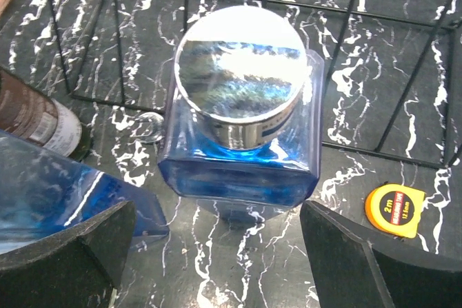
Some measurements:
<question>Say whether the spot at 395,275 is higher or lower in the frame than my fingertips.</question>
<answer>lower</answer>
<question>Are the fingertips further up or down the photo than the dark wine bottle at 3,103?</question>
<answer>down</answer>
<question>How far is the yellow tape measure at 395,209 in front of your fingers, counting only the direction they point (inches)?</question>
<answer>3.9 inches</answer>
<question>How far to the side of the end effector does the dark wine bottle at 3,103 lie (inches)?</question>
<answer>7.2 inches to the left</answer>
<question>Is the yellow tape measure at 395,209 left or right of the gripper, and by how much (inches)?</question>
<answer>8.0 inches to the right</answer>
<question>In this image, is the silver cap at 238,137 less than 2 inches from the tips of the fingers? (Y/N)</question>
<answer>N</answer>
